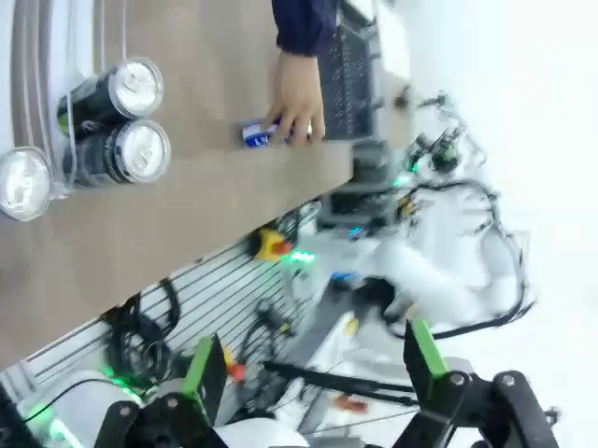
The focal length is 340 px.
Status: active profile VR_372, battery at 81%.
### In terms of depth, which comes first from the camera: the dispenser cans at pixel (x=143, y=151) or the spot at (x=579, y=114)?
dispenser cans at pixel (x=143, y=151)

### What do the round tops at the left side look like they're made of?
They look like they're made of shiny, silvery metal.

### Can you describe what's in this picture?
A sideways view shows a person's hand holding a small blue and white object on a brown tabletop, with cans on the left, a dark laptop-like device nearby, and robot equipment and cables around the table.

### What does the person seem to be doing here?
The person seems to be placing or picking up a small blue and white object on the table.

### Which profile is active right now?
VR_372

